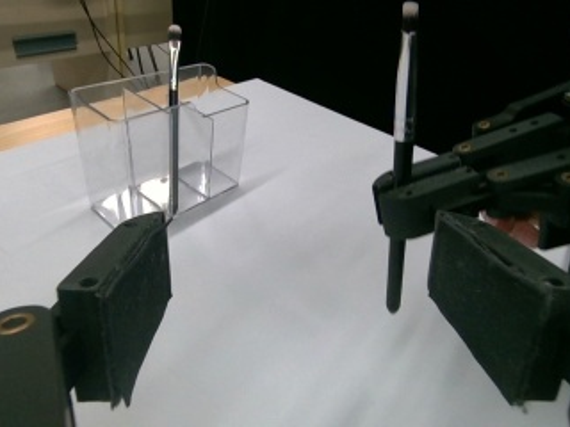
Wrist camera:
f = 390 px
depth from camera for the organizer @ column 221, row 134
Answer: 12.5 in
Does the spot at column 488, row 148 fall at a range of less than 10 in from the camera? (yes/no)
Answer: yes
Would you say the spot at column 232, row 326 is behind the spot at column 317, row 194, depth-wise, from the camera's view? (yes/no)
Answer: no
